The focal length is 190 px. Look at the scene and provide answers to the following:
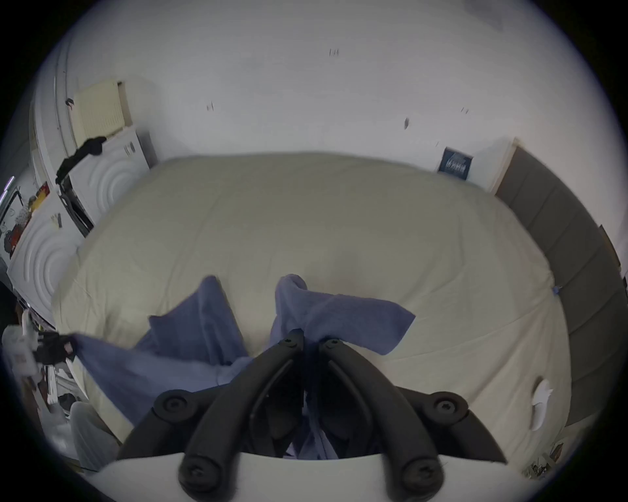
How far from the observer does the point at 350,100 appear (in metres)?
0.616

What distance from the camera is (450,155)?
2.192ft

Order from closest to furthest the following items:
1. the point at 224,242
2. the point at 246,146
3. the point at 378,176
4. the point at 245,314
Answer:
the point at 245,314, the point at 224,242, the point at 378,176, the point at 246,146

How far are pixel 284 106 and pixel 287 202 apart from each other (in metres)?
0.566

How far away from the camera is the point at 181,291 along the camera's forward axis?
0.310m

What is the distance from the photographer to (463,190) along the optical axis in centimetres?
59.6

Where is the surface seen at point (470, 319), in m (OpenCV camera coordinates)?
(0.306, 0.134, 0.265)

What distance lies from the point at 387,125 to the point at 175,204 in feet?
2.984

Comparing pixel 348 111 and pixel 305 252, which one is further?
pixel 348 111

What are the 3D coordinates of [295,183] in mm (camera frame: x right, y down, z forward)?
(-59, -213, 559)

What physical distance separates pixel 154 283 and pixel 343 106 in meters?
0.914

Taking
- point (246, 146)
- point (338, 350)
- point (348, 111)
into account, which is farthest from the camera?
point (246, 146)

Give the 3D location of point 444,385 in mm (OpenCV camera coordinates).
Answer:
(213, 218, 200)

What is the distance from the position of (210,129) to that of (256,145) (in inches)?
12.19

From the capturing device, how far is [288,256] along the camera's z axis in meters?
0.368

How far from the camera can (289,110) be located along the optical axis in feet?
2.263

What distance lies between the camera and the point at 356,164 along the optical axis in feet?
2.194

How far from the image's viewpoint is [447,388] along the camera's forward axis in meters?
0.196

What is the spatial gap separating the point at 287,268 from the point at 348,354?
0.921 ft

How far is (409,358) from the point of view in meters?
0.240

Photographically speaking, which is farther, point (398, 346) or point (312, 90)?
point (312, 90)

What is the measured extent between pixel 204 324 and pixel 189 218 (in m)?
0.348
